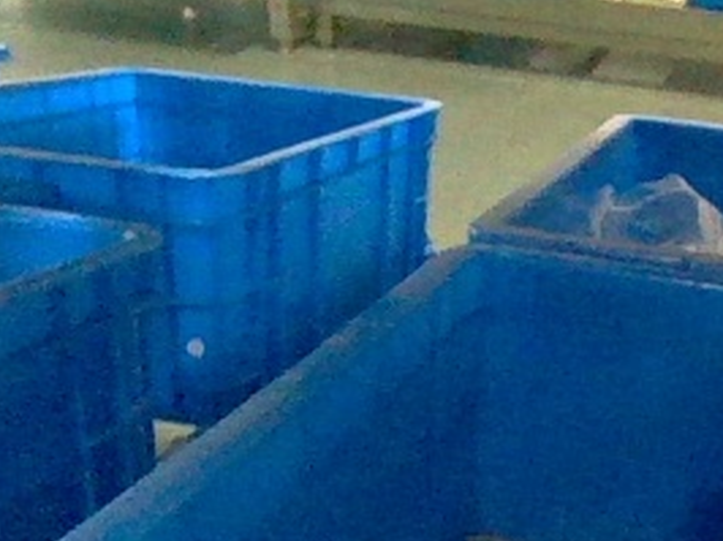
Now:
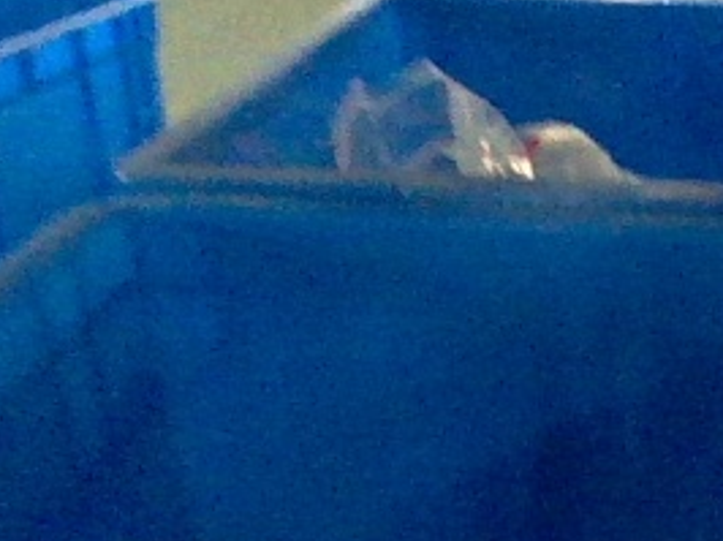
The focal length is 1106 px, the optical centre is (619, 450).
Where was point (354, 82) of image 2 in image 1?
[606, 189]
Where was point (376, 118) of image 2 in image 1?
[627, 218]
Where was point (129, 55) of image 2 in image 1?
[414, 151]
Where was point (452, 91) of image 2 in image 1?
[698, 201]
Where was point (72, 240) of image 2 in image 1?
[452, 269]
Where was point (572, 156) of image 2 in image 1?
out of view
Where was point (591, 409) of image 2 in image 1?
out of view
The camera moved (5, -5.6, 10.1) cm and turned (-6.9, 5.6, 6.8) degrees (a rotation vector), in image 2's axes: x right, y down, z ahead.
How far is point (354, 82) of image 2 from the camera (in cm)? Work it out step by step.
Same point in image 1: (606, 189)
Lens distortion: small
Corrected for the turn = (606, 189) rotated by (6.9, -5.6, -6.8) degrees = (455, 51)
Parallax in x = 455 − 354 = 101 px
Pixels from centre = 455 − 619 = -164 px
Depth = (focal length × move right − pixels from centre × move ahead) ÷ parallax = (1106 × 5 − (-164) × 10.1) ÷ 101 = (5530 − (-1656.4)) ÷ 101 = 7186.4 ÷ 101 = 71.2 cm
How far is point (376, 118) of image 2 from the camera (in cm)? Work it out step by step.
Same point in image 1: (627, 218)
Lens distortion: small
Corrected for the turn = (627, 218) rotated by (6.9, -5.6, -6.8) degrees = (480, 80)
Parallax in x = 480 − 376 = 104 px
Pixels from centre = 480 − 619 = -139 px
Depth = (focal length × move right − pixels from centre × move ahead) ÷ parallax = (1106 × 5 − (-139) × 10.1) ÷ 104 = (5530 − (-1403.9)) ÷ 104 = 6933.9 ÷ 104 = 66.7 cm
